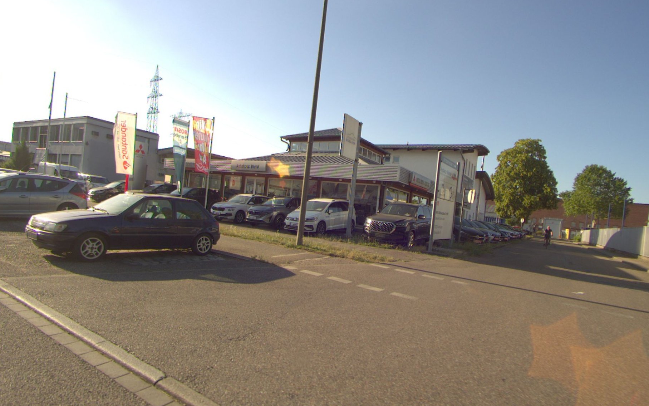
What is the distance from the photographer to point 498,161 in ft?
195

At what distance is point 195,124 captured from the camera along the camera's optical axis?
19149 millimetres

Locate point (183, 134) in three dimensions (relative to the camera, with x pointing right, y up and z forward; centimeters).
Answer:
(-797, 370, 2025)

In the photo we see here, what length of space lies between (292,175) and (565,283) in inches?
571

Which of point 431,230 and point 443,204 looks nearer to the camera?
point 431,230

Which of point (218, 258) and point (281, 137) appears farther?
point (281, 137)

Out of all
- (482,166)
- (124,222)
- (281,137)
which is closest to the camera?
(124,222)

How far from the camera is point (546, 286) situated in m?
8.81

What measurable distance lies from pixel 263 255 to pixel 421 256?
5824 mm

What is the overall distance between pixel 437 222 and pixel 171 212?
30.2 feet

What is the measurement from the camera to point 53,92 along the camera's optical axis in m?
31.4

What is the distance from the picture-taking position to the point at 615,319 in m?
6.17

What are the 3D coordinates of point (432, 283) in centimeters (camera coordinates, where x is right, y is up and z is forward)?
(243, -174, 782)

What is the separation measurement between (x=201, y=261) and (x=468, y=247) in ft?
37.5

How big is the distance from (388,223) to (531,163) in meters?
50.5

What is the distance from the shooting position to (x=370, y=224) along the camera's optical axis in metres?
13.5

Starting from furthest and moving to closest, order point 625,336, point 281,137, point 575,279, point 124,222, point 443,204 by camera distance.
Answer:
point 281,137 → point 443,204 → point 575,279 → point 124,222 → point 625,336

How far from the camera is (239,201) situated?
763 inches

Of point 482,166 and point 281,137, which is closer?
point 281,137

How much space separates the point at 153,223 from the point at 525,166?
2283 inches

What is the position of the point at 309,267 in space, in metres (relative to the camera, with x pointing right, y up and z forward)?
(-0.36, -1.45, 8.28)

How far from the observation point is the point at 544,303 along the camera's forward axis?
6.86 m

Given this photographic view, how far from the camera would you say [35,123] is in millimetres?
44166
